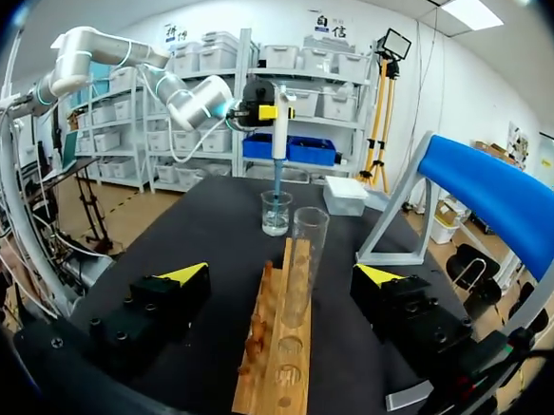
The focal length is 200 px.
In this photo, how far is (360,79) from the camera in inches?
54.27

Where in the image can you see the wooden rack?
(277, 374)

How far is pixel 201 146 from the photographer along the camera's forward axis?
6.525 ft

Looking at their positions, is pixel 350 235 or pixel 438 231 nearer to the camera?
pixel 350 235

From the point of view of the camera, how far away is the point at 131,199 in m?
2.008

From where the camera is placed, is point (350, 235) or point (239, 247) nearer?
point (239, 247)

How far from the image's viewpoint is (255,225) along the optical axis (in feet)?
1.542

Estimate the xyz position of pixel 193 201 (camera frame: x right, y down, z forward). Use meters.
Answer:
(-0.243, -0.015, 0.549)

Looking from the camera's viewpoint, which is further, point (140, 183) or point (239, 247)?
point (140, 183)

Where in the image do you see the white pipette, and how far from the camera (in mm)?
(278, 127), 333 mm

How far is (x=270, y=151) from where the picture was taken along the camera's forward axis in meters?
1.741

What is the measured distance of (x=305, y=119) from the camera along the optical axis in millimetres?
1596

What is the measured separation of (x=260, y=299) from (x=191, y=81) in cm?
253.8

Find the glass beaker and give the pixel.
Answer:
[276, 213]

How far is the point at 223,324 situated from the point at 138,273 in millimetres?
191

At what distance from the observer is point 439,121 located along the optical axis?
181.3 centimetres

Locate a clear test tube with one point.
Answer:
(306, 260)

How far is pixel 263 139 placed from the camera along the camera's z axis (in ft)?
7.028

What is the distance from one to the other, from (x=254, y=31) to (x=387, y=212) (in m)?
2.477

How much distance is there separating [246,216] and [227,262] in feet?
0.556

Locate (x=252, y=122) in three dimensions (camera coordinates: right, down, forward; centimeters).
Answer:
(-5.6, -18.6, 41.4)
